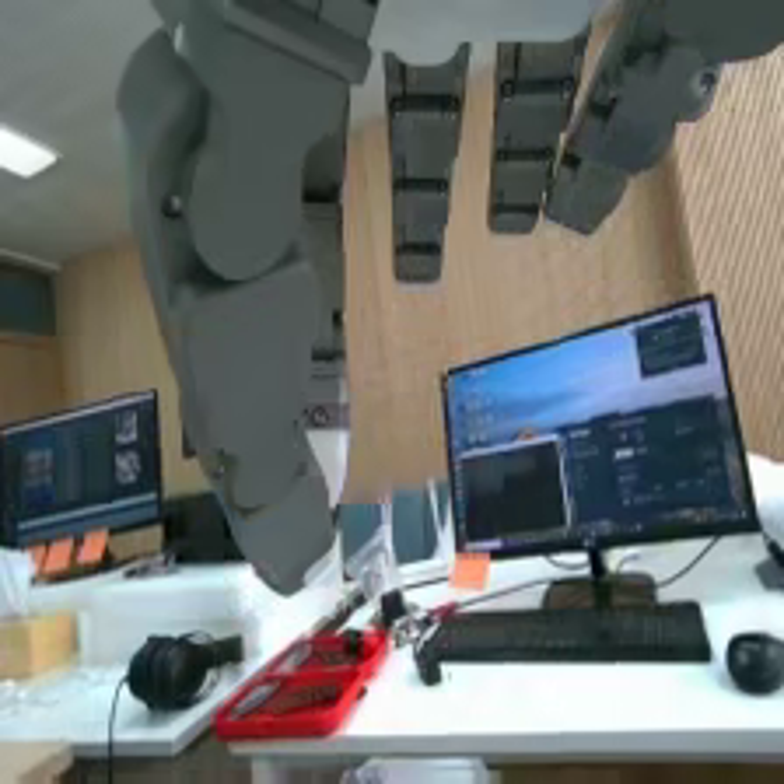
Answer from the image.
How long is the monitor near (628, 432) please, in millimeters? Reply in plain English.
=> Somewhere around 534 millimetres.
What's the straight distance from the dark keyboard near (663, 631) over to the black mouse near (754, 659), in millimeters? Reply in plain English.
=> Estimated: 147 millimetres.
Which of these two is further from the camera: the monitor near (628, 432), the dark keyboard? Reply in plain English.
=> That would be the monitor.
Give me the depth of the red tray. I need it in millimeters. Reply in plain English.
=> Depth: 782 millimetres.
